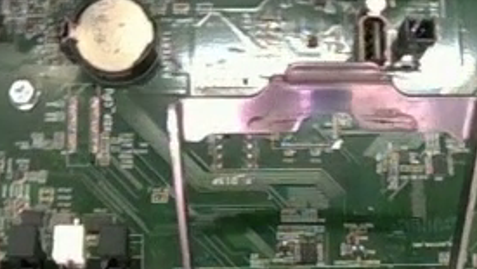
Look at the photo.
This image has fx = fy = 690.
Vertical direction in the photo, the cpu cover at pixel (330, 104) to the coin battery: up.
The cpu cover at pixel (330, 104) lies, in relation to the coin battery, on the right side of it in the image.
